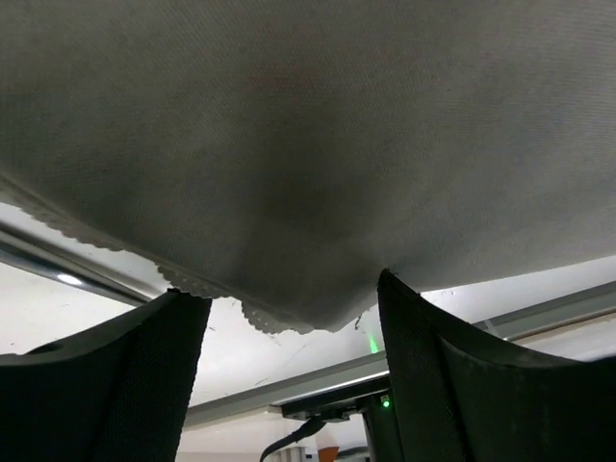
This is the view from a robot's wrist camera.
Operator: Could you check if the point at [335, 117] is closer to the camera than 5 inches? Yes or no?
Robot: yes
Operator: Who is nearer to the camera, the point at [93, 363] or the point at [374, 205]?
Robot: the point at [93, 363]
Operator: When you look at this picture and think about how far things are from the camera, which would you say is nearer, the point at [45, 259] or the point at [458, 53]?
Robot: the point at [458, 53]
